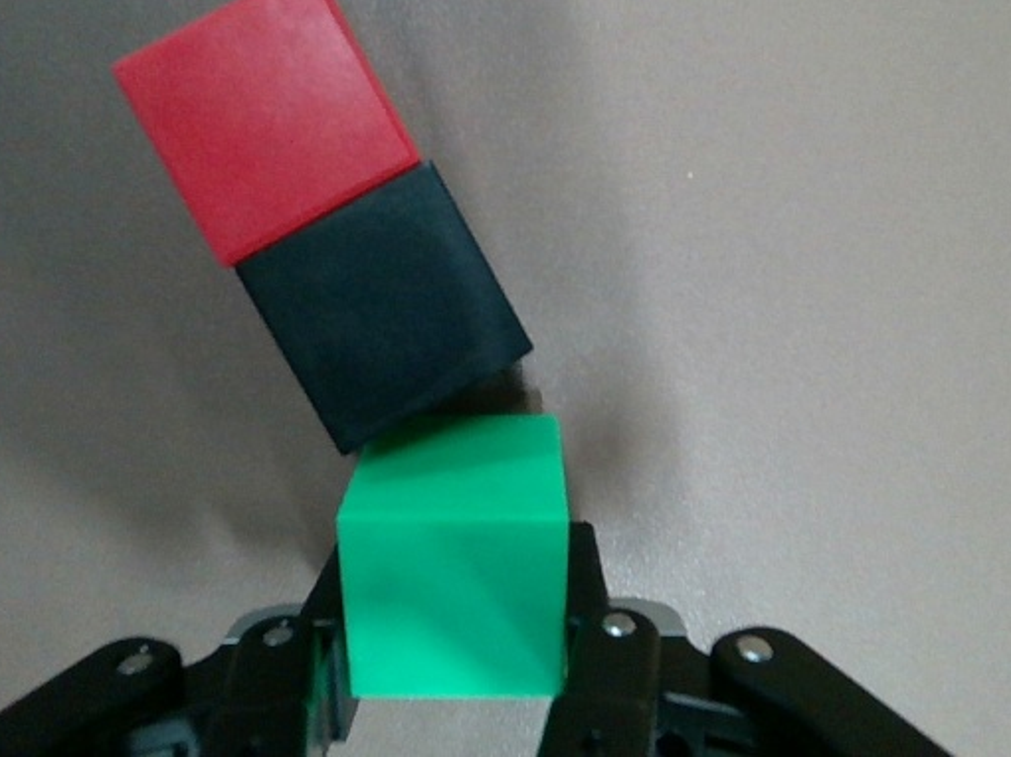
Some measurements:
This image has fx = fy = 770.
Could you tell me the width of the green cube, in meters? I'd say 0.033 m.
